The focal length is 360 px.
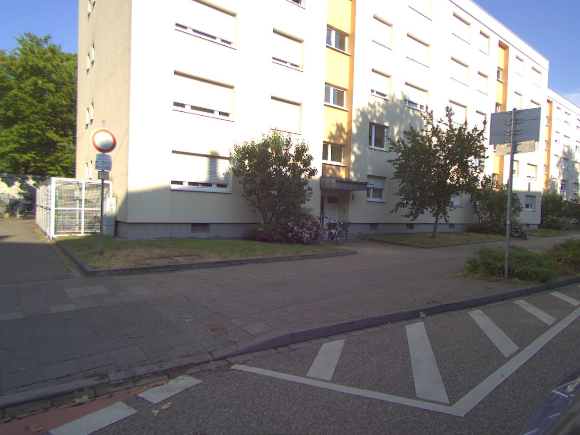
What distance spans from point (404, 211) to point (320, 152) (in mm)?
7310

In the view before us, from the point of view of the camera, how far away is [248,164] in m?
12.7

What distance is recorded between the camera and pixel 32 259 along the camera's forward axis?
27.2ft

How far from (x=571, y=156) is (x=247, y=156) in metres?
51.3

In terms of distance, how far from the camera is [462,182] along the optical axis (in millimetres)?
17274

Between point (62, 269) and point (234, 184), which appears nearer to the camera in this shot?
point (62, 269)

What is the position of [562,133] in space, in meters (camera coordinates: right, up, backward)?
(33.32, 9.95, -45.48)

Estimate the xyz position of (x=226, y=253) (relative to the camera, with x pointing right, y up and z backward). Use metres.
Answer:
(-1.71, -0.92, -9.65)

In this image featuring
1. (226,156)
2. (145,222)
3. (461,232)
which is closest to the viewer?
(145,222)

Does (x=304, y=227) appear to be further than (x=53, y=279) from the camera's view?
Yes

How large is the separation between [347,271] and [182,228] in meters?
7.03

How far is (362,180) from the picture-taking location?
18985mm

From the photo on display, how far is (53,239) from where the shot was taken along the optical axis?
12.3m

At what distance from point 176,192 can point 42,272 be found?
6.37 meters

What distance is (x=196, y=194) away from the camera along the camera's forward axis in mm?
13288

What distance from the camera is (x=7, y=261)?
785cm

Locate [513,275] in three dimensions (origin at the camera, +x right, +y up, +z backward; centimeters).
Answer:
(532, -133, -881)

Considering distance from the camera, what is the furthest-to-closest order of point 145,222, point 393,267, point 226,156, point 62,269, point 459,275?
point 226,156
point 145,222
point 393,267
point 459,275
point 62,269

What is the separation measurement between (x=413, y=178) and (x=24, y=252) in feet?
52.4

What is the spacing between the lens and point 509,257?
9.49m

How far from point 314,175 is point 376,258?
685cm

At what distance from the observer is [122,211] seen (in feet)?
40.4
